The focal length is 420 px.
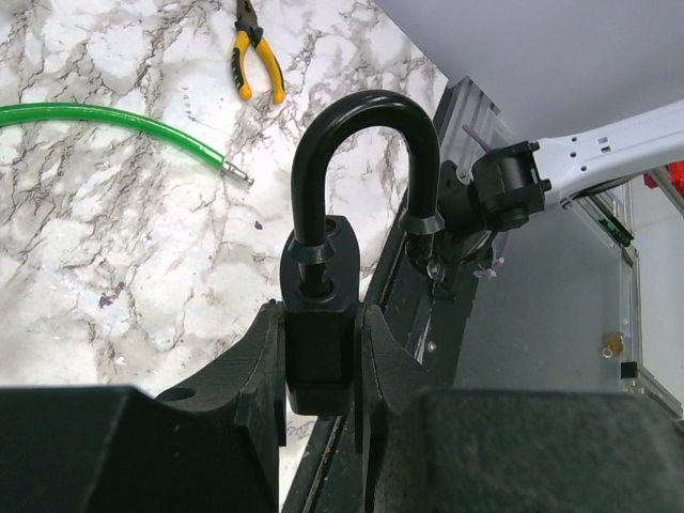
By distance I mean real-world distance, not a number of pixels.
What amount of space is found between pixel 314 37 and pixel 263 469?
57.0 cm

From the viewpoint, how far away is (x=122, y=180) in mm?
352

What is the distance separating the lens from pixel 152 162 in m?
0.372

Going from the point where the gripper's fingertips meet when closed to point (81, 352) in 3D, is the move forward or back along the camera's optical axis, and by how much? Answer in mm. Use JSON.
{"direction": "forward", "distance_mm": 152}

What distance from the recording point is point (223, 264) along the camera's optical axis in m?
0.383

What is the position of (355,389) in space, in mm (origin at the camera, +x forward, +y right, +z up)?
(132, 3, -40)

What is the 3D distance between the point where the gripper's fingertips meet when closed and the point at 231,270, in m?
0.256

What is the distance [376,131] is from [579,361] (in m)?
0.494

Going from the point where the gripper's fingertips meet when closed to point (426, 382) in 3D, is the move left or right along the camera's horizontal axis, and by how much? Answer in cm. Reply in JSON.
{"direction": "right", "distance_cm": 2.2}

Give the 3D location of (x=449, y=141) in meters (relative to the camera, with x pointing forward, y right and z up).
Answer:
(0.652, 0.162, 0.187)

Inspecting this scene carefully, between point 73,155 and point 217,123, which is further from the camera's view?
point 217,123

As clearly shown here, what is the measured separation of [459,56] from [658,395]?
2.308ft

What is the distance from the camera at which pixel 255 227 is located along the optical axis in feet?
1.356

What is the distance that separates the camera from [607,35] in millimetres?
607

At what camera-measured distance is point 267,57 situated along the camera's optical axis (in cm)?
47.0

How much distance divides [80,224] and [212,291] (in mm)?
114

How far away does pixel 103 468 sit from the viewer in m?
0.035

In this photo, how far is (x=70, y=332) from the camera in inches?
11.81

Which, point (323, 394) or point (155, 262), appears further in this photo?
point (155, 262)

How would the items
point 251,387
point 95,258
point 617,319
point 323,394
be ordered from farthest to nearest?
point 617,319, point 95,258, point 323,394, point 251,387

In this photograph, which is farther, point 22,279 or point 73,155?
point 73,155

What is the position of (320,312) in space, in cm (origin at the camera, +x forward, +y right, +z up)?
(12.5, -0.8, -1.5)

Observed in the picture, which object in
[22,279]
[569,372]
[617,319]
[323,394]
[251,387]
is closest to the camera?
[251,387]

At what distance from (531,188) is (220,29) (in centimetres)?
38.1

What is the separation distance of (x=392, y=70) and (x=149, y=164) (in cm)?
40.4

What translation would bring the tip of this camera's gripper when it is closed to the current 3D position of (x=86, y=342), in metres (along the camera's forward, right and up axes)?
(0.155, -0.183, -0.040)

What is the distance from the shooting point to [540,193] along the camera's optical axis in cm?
43.9
